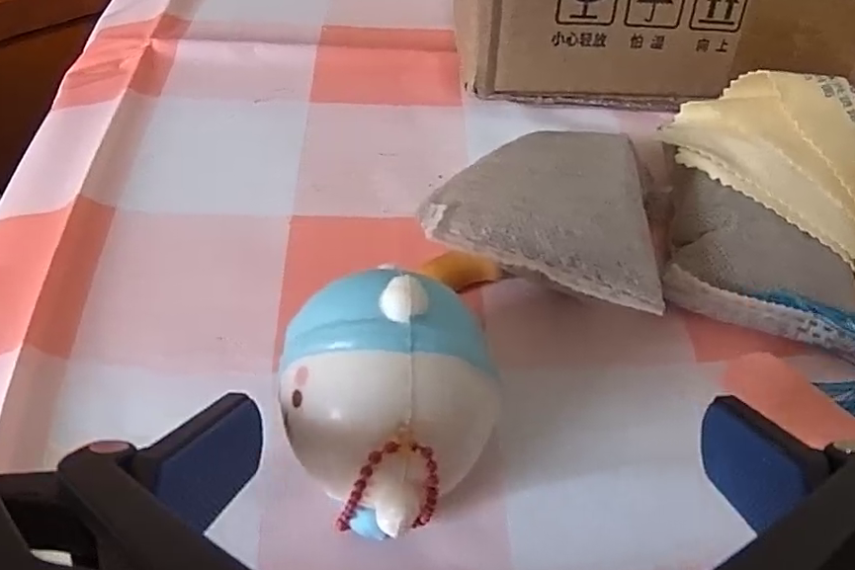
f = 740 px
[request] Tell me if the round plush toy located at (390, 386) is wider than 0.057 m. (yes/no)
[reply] No
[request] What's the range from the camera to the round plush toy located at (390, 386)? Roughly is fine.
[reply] 0.13 m
